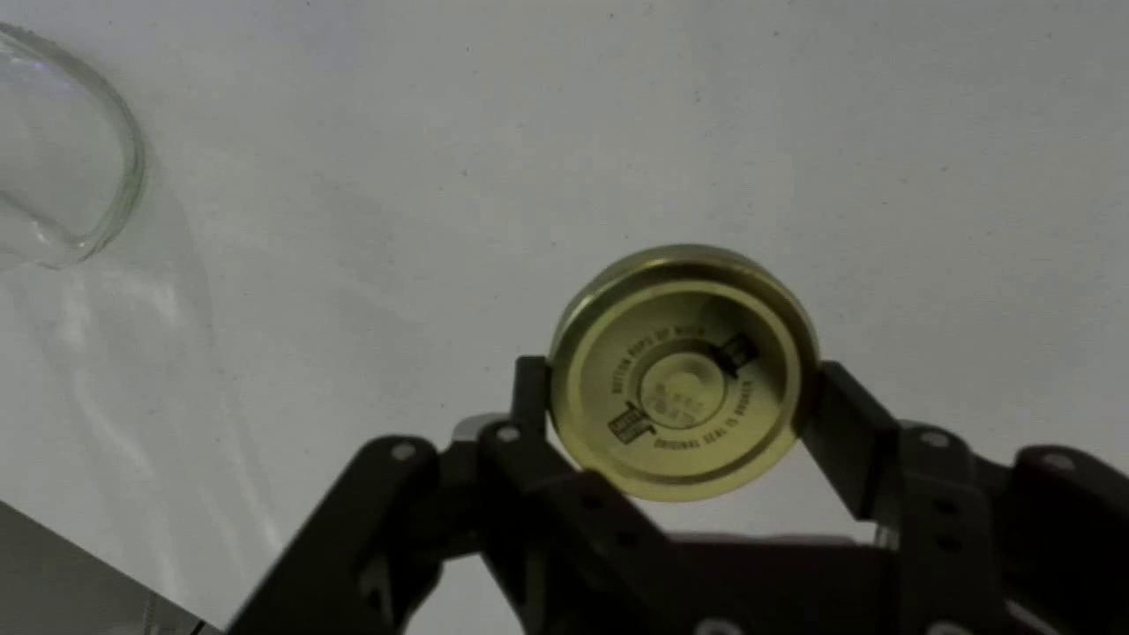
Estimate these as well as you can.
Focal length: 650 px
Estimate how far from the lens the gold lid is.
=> 15 centimetres
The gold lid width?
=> 6 centimetres
